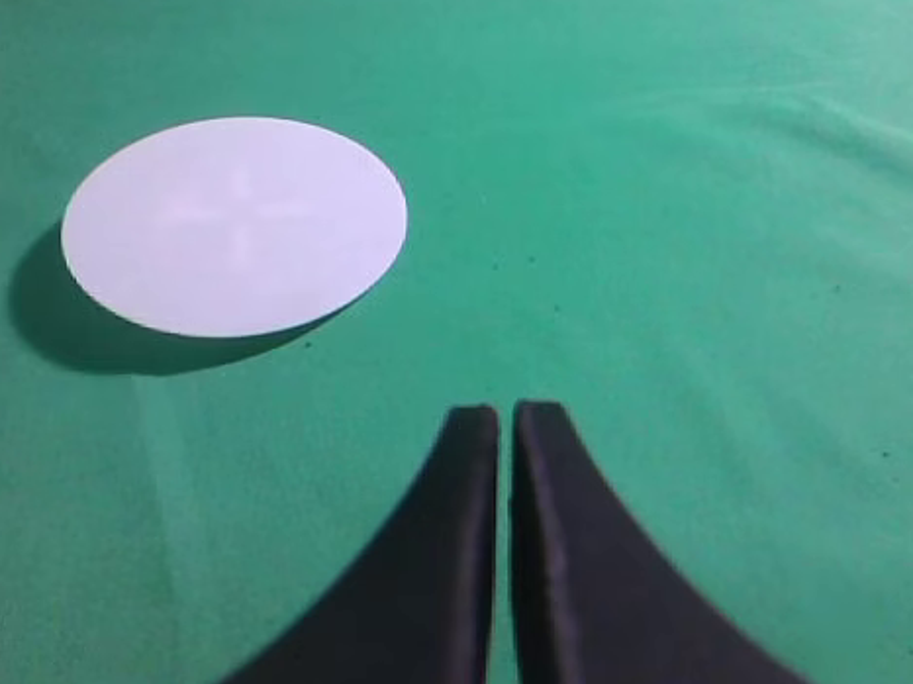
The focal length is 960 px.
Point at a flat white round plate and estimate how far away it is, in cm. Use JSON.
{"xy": [236, 226], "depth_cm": 34.4}
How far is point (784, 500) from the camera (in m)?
0.256
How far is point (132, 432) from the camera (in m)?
0.286
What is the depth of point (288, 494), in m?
0.267
